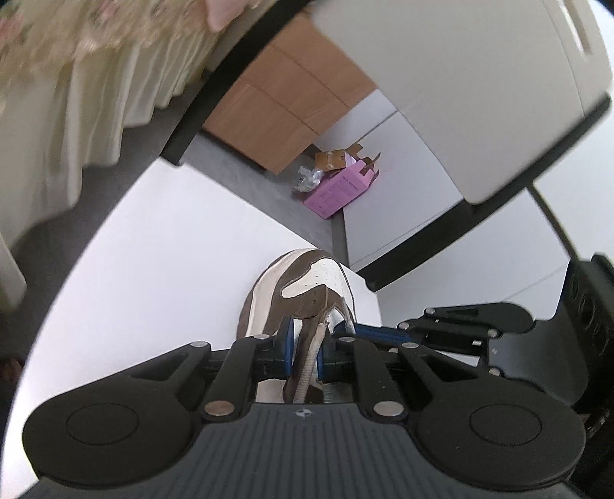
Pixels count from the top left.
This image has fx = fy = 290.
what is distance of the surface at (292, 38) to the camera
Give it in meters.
The camera is 0.650 m from the surface at (292, 38).
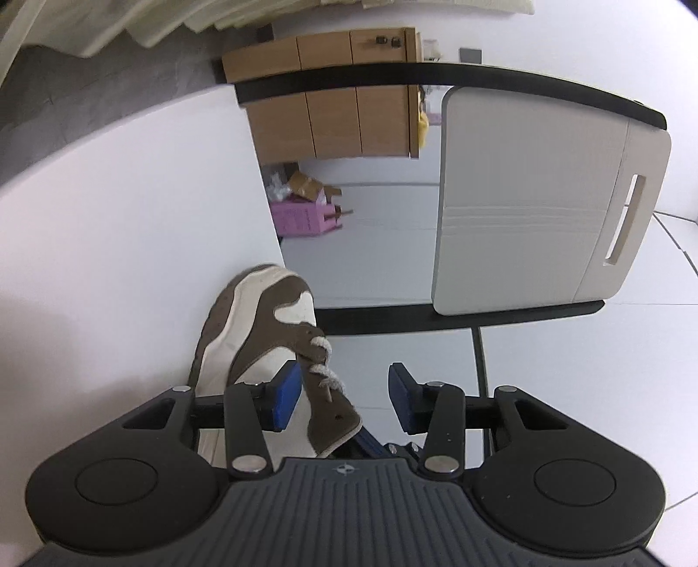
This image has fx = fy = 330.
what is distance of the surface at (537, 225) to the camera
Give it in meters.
The camera is 0.332 m from the surface at (537, 225).
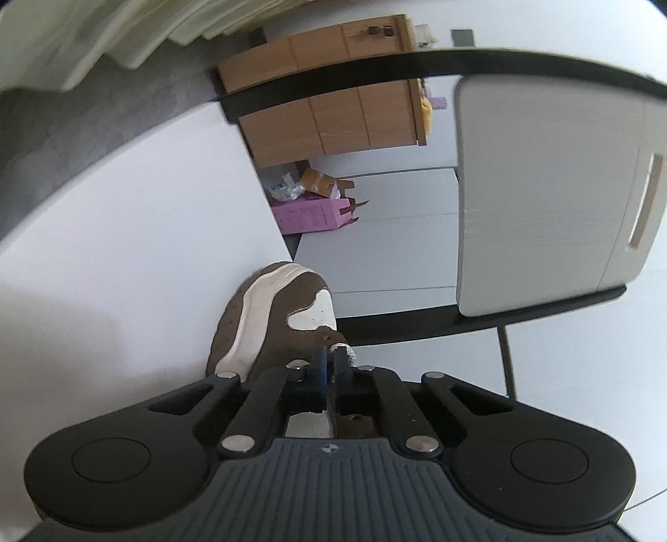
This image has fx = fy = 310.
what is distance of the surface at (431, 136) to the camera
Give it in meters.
The camera is 1.237 m from the surface at (431, 136).
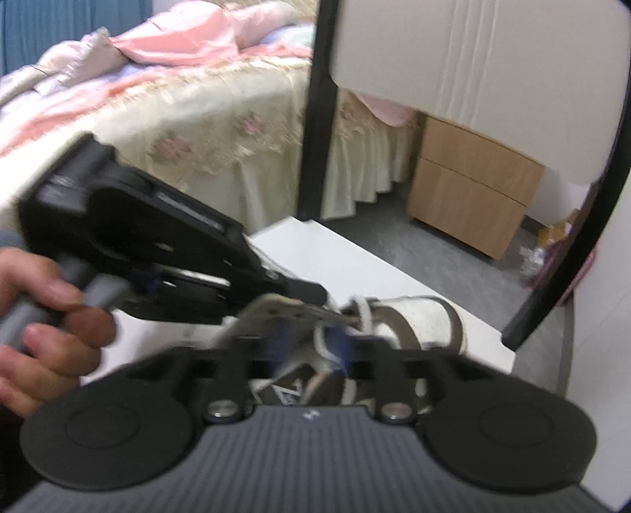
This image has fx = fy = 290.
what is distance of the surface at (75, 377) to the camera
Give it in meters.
The camera is 0.103 m from the surface at (75, 377).
